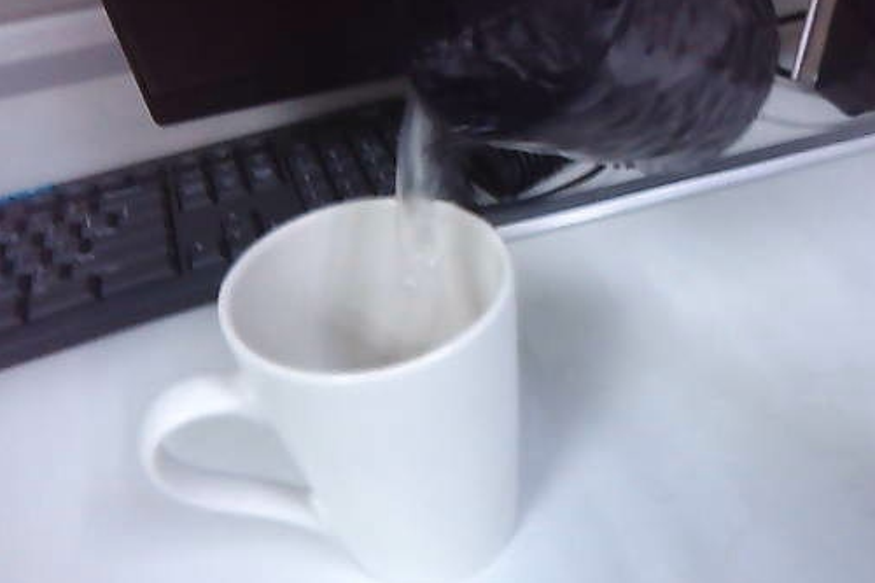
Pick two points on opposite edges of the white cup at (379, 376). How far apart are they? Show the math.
Physical size ≈ 9.7 cm
Edge pixels: (219, 313), (516, 431)
Size in the image = sqrt((516 - 219)^2 + (431 - 313)^2) = 320 px
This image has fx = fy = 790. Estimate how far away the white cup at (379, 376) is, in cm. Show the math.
Depth = focal length * physical size / size in the image = 790 * 9.7 / 320 = 23.9 cm
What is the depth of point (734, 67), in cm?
22.2
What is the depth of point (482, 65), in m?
0.20
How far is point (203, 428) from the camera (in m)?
0.36
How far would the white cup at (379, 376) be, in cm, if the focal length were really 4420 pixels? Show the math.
Depth = focal length * physical size / size in the image = 4420 * 9.7 / 320 = 134.0 cm
